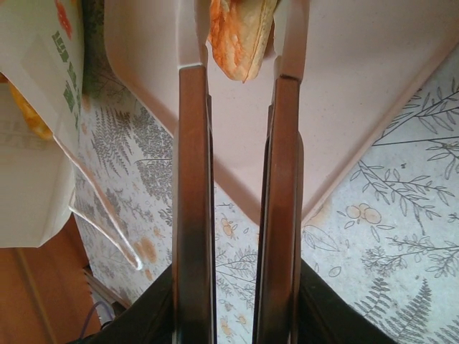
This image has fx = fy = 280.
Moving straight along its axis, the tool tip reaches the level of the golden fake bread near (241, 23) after 7 centimeters.
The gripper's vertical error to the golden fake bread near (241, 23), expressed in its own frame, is 8 centimeters up.
